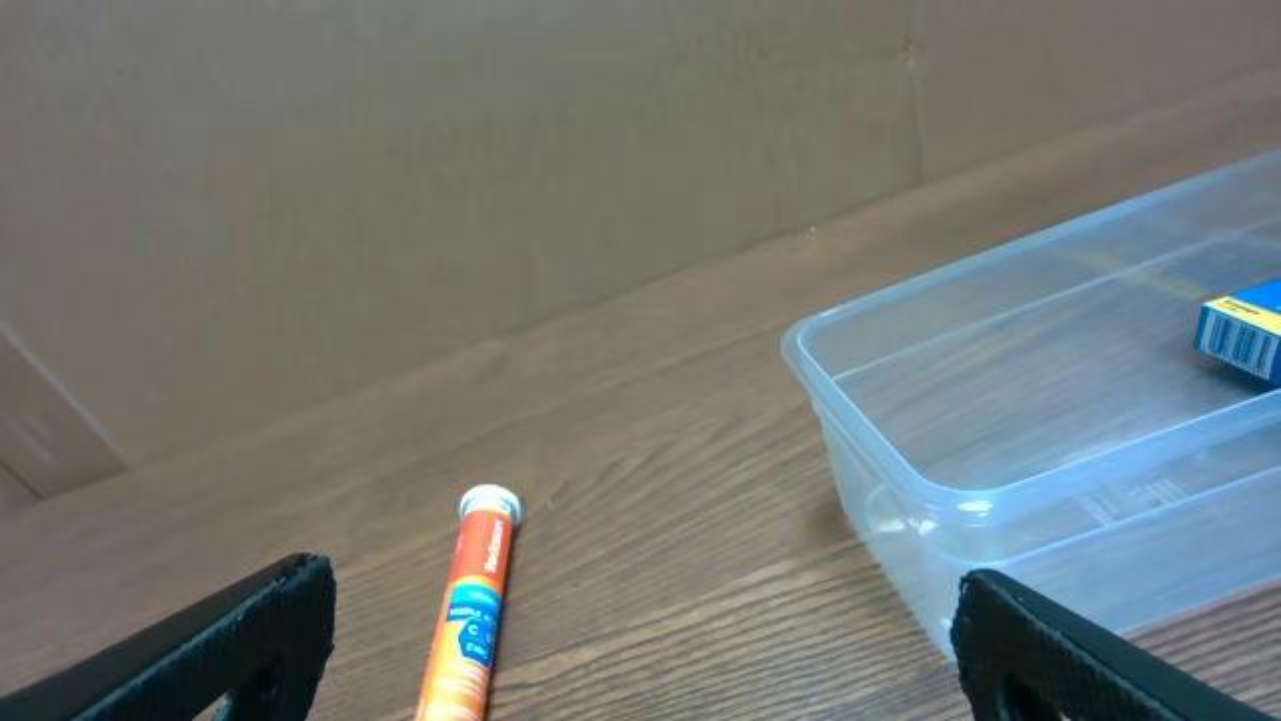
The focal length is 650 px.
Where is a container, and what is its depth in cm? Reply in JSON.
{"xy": [1055, 447], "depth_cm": 31.3}
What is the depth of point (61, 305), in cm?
53.7
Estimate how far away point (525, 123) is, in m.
0.54
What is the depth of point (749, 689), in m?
0.26
